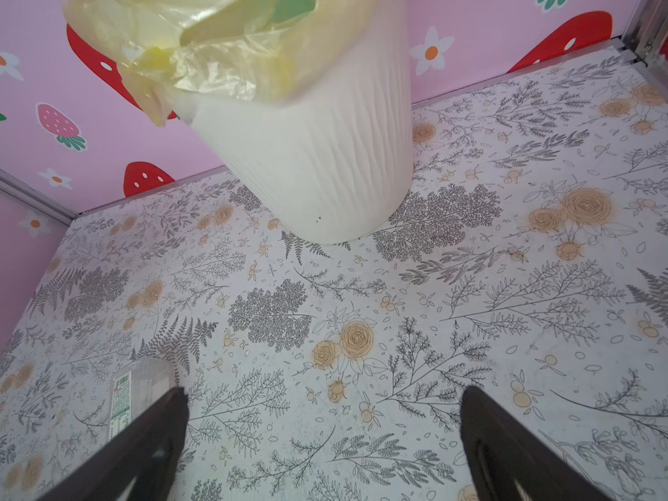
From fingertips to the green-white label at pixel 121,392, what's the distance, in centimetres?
35.0 centimetres
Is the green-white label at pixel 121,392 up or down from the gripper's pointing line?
down
